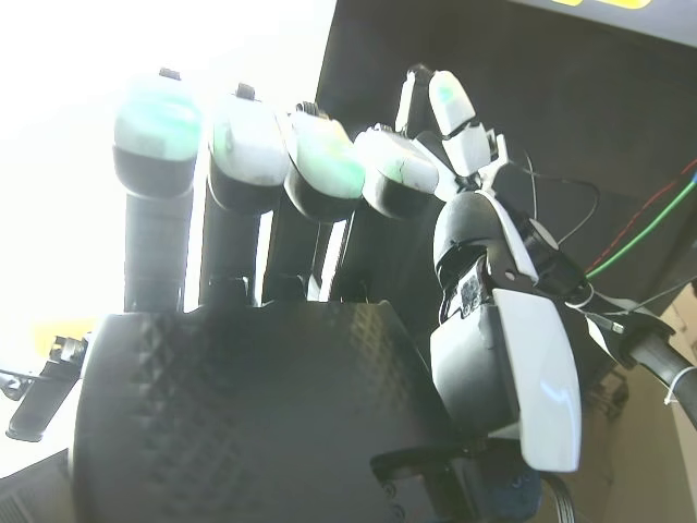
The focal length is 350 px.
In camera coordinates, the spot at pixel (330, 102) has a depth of 593mm.
